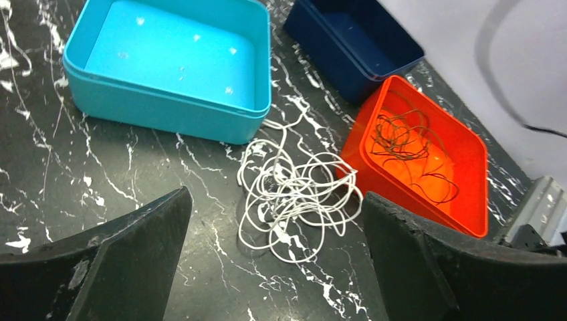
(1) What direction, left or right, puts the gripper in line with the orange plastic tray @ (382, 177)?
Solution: For the orange plastic tray @ (382, 177), it's right.
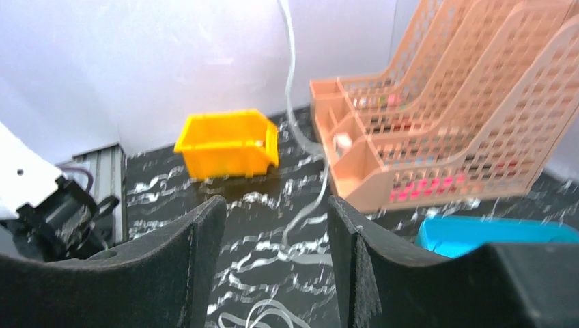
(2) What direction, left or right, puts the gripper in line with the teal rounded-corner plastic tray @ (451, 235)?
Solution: For the teal rounded-corner plastic tray @ (451, 235), it's right.
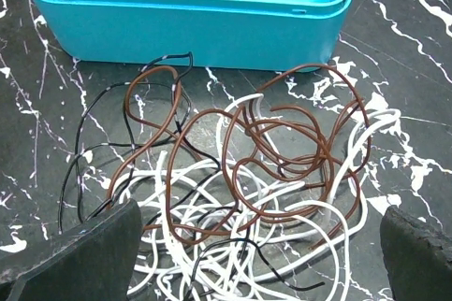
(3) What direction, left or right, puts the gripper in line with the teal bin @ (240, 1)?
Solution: For the teal bin @ (240, 1), it's left.
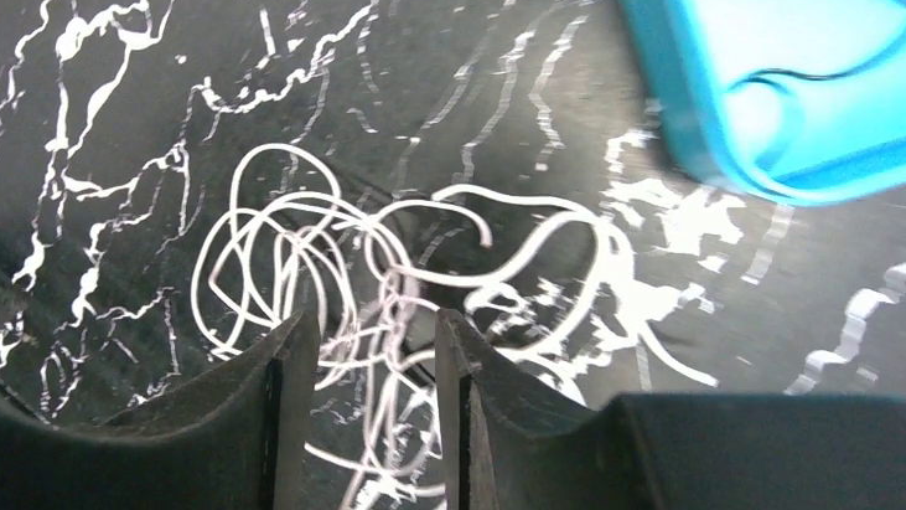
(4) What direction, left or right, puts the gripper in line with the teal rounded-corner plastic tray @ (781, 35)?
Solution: For the teal rounded-corner plastic tray @ (781, 35), it's right.
